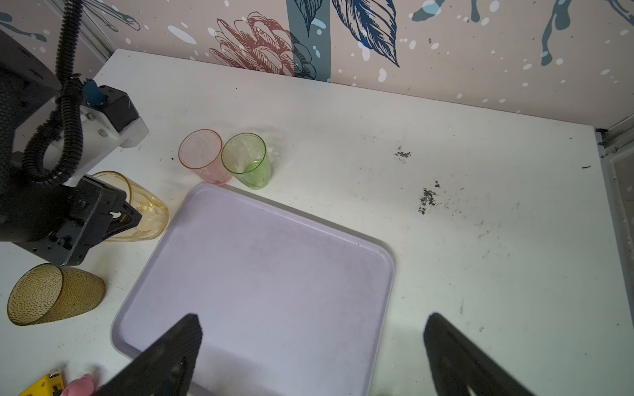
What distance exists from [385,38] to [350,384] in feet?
1.751

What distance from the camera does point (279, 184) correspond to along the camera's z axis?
0.429 metres

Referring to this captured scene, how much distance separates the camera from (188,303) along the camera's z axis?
0.359 metres

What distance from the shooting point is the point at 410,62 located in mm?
451

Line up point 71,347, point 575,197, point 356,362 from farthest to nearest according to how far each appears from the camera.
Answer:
point 575,197 → point 71,347 → point 356,362

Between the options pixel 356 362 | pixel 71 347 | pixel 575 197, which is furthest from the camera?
pixel 575 197

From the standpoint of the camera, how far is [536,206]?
38.9 cm

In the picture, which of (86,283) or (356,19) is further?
(356,19)

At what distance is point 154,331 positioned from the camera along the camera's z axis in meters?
0.347

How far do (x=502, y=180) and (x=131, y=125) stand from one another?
54.6cm

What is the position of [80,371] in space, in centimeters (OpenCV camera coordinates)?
(-35.0, 24.0, 33.5)

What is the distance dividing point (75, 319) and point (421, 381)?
1.738 ft

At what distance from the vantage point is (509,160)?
421 millimetres

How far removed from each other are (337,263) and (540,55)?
0.466 m

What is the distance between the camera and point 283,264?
1.225 ft

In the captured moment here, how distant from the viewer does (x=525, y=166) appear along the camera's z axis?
16.38 inches

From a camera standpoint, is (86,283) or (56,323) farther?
(56,323)

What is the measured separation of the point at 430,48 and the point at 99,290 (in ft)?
2.242

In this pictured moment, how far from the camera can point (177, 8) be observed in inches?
19.01

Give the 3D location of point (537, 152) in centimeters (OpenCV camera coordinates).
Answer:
(40.2, -7.9, 42.4)

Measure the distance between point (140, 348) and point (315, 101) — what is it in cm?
50.9

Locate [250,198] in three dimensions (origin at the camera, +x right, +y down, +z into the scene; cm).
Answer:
(-11.9, 0.1, 40.5)

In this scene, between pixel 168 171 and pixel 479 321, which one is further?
pixel 168 171
